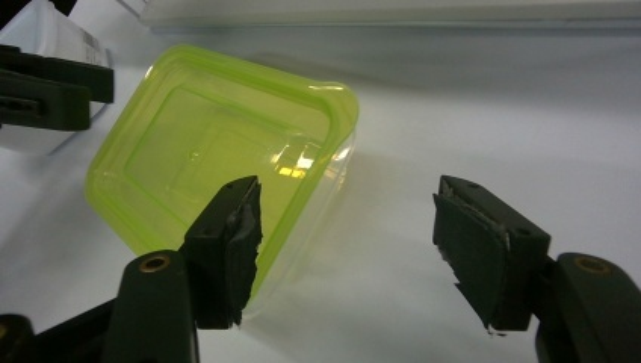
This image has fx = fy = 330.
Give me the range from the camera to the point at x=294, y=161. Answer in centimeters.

18.9

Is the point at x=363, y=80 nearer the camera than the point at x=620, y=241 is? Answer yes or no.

No.

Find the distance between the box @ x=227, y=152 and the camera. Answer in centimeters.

20.5

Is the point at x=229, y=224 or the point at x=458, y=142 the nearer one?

point at x=229, y=224

